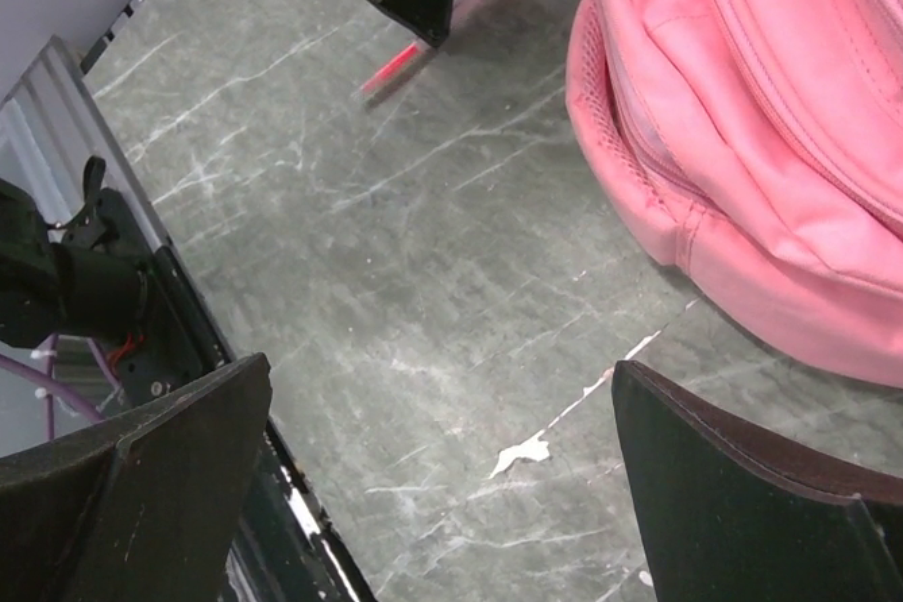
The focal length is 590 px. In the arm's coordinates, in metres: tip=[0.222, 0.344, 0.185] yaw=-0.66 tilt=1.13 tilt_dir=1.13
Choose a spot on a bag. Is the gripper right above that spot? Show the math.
Bag: at (794, 178)
Where the gripper would land: (592, 395)
Gap right in the picture ~ 0.093 m
Gap up in the picture ~ 0.069 m
Picture right, in the arm's axes = (cos(yaw), sin(yaw)) = (cos(-0.66), sin(-0.66)) = (0.790, -0.613)
Picture up, in the arm's axes = (-sin(yaw), cos(yaw)) = (0.613, 0.790)
Move = gap right * picture right + gap up * picture up = 0.093 * (0.790, -0.613) + 0.069 * (0.613, 0.790) = (0.116, -0.002) m
Target = tip + move = (0.222, 0.344) + (0.116, -0.002) = (0.338, 0.342) m
Distance to move = sqrt(0.116**2 + (-0.002)**2) = 0.116 m
Lined up (within 0.02 m)? 0.116 >= 0.02, so no
